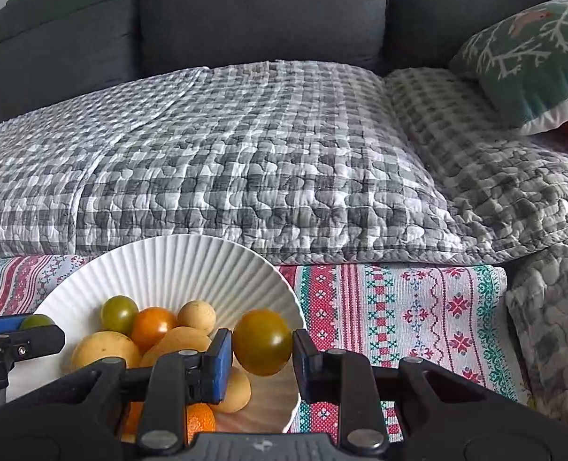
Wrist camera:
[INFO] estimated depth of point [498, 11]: 51 cm
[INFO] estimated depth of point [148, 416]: 6 cm
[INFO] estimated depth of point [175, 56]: 68 cm
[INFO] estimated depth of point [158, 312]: 22 cm
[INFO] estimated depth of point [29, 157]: 40 cm
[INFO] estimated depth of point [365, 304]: 23 cm
